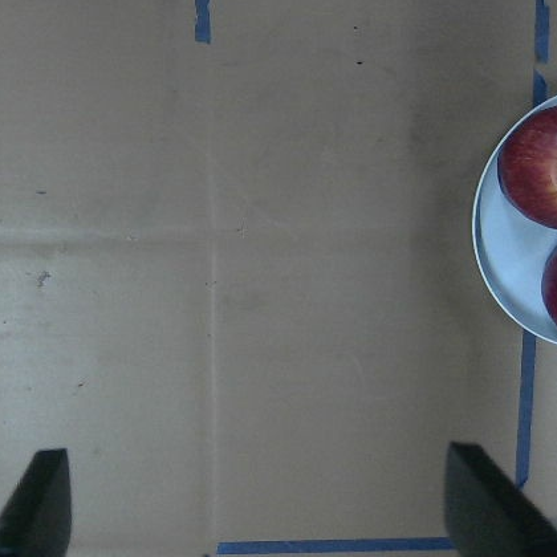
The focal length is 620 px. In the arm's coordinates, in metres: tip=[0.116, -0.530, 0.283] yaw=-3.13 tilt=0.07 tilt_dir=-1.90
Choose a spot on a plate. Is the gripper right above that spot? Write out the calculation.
Plate: pixel (513, 246)
Spot straight below the gripper: (220, 305)
Error right in the picture ≈ 0.206 m
Error up in the picture ≈ 0.039 m
Picture right, in the arm's axes = (cos(yaw), sin(yaw)) = (cos(-3.13), sin(-3.13)) = (-1.000, -0.012)
Picture up, in the arm's axes = (-sin(yaw), cos(yaw)) = (0.012, -1.000)
Move = error right × picture right + error up × picture up = 0.206 × (-1.000, -0.012) + 0.039 × (0.012, -1.000) = (-0.206, -0.041) m
Target = tip + move = (0.116, -0.530) + (-0.206, -0.041) = (-0.090, -0.571) m
Distance to move = √((-0.206)² + (-0.041)²) = 0.210 m
Lined up (within 0.02 m)? 0.210 ≥ 0.02, so no
